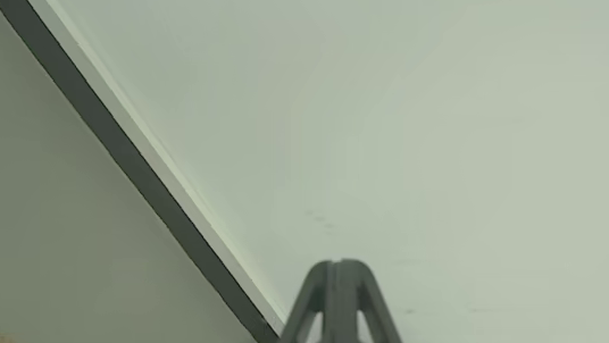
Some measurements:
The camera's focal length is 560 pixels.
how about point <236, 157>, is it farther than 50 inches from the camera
Nope.

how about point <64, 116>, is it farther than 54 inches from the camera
Nope.

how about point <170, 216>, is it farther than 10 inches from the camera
Yep.

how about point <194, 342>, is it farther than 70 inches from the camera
Nope.

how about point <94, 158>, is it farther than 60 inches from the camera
Nope.

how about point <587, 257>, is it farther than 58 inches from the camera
Nope.

